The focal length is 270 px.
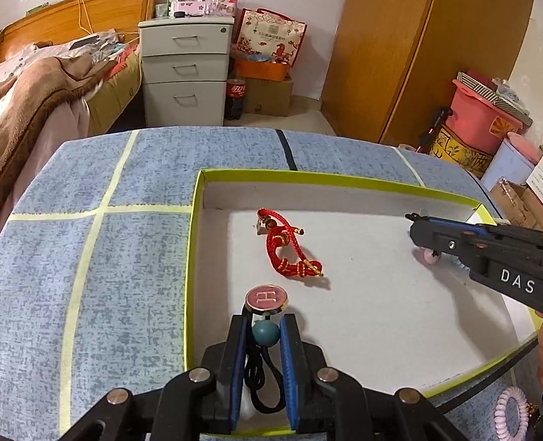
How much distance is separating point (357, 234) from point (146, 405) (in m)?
0.174

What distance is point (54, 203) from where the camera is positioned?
0.168 metres

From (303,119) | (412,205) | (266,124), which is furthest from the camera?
(303,119)

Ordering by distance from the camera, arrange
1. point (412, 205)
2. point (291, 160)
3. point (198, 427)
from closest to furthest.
point (198, 427) → point (412, 205) → point (291, 160)

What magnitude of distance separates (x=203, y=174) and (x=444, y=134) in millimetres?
1059

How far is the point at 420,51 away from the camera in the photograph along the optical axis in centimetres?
70.4

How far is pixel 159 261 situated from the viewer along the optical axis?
151mm

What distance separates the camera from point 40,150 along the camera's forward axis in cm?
37.5

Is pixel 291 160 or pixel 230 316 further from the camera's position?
pixel 291 160

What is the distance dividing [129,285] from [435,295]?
0.676 feet

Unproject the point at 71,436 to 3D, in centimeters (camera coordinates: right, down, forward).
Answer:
(-5.1, 5.3, 3.6)

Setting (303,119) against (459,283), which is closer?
(459,283)

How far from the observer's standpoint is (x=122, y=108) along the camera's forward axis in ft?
2.821

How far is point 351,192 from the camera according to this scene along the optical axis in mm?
196

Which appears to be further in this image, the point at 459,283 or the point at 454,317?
the point at 459,283

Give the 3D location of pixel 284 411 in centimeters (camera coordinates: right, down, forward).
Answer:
(0.7, 8.8, 10.2)

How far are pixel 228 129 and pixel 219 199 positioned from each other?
0.402ft

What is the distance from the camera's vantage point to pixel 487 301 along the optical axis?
0.171 meters

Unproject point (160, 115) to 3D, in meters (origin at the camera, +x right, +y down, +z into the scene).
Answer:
(-0.510, -0.508, 1.126)

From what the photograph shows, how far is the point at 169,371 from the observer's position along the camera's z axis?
0.355 feet

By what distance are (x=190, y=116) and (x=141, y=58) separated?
1.229ft

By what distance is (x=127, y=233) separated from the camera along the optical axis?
16.1 centimetres

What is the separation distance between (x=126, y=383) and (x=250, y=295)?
77mm
